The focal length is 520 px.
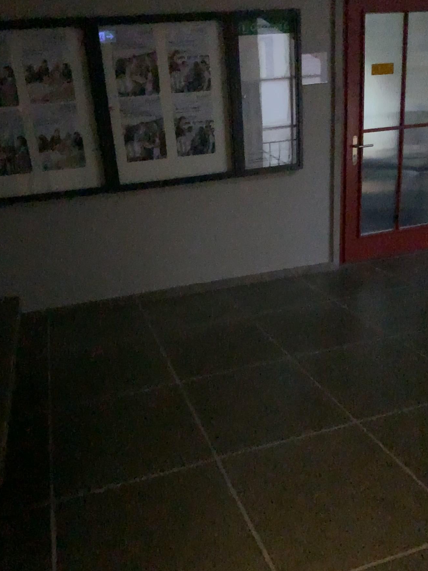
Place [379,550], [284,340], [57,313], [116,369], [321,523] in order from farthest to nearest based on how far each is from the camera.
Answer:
[57,313] > [284,340] > [116,369] > [321,523] > [379,550]

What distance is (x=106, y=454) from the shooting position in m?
2.27

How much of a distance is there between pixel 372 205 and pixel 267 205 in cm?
116

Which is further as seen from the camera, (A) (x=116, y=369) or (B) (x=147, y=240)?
(B) (x=147, y=240)

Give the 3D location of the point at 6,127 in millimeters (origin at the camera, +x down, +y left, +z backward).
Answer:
(-1048, 1379, -3439)

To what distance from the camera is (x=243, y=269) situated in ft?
14.0

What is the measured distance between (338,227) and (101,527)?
10.6 feet

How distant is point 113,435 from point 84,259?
5.82 feet

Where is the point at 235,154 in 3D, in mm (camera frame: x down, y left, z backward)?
(-1005, -167, -3986)

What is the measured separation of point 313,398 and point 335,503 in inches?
28.7

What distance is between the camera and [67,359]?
3211 millimetres

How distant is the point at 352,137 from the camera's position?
421 cm

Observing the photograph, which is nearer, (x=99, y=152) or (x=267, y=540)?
(x=267, y=540)

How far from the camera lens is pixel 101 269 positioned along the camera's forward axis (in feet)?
12.9

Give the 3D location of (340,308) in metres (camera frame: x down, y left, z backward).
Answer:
(0.16, -0.89, -3.66)

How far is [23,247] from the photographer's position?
145 inches

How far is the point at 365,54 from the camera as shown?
4.19 m

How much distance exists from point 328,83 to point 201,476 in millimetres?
3171

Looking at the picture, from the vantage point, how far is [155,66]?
11.9 feet

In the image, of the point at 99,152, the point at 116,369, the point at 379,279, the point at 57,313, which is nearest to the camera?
the point at 116,369

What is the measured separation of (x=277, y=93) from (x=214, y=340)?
195 cm

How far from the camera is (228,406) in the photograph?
2.57 meters
